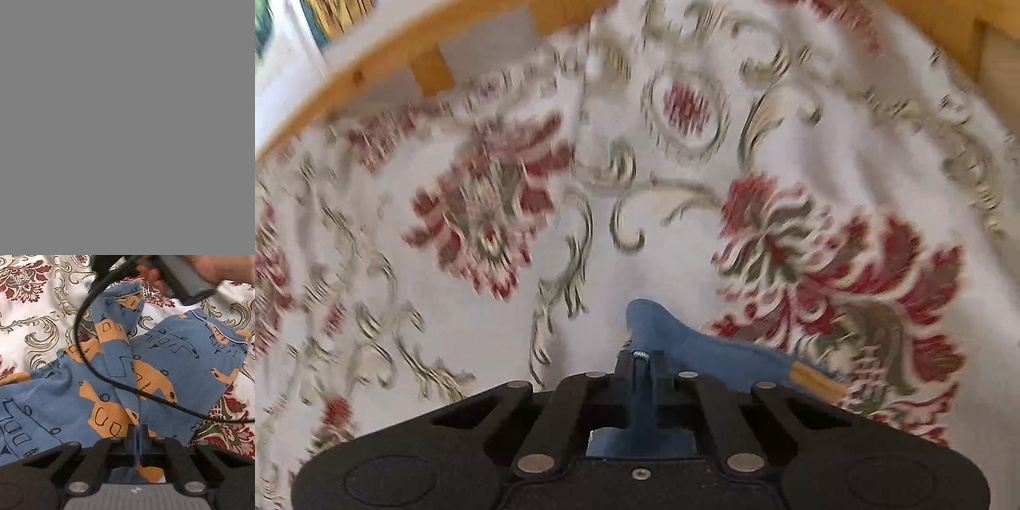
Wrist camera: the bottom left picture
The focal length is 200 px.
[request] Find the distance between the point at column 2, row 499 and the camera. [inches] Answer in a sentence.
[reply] The z-distance from the camera to the point at column 2, row 499 is 1.8 in.
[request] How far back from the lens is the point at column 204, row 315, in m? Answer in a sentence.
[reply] Looking through the camera, the point at column 204, row 315 is about 0.343 m away.
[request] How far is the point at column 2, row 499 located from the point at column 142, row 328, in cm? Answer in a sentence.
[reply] Going straight from the point at column 2, row 499 to the point at column 142, row 328 covers 30.1 cm.
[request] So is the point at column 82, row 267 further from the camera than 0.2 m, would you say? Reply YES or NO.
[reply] YES.
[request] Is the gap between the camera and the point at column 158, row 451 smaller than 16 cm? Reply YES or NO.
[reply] YES.
